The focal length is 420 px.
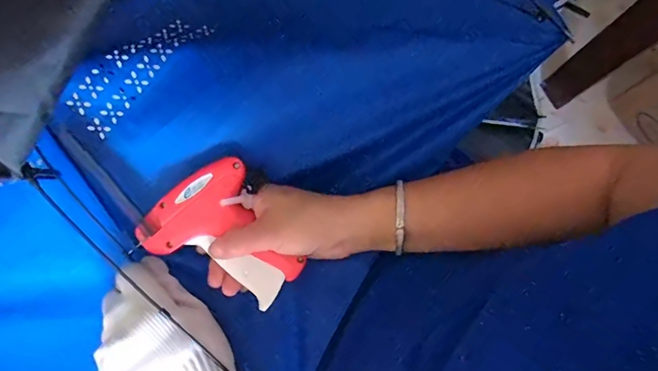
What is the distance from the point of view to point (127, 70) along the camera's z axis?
34.0cm

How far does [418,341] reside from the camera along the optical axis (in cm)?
35.3

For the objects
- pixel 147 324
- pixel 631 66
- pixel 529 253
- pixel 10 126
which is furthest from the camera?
pixel 631 66

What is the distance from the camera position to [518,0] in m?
0.30

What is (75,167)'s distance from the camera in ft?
1.08

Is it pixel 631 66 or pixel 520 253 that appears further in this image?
pixel 631 66

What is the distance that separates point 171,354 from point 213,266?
7.3 cm

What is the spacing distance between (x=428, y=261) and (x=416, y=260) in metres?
0.01

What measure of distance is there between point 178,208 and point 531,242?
11.02 inches

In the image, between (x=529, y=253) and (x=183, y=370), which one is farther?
(x=529, y=253)

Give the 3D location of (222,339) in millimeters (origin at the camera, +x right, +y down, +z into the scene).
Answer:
(-86, 124, 338)

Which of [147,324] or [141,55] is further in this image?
[141,55]

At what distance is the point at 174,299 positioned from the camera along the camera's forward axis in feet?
1.06

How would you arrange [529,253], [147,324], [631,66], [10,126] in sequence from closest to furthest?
[10,126] → [147,324] → [529,253] → [631,66]

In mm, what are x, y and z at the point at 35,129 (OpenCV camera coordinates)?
(-172, -33, 245)

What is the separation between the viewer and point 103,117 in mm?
339

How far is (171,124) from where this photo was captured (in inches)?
13.90

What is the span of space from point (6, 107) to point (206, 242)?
0.16 meters

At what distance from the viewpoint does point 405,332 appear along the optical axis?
35.6 centimetres

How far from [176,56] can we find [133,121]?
64mm

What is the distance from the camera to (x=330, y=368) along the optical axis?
354 mm

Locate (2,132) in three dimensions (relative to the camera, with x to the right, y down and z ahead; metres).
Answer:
(-0.186, -0.030, 0.238)

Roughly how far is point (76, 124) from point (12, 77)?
0.301 ft
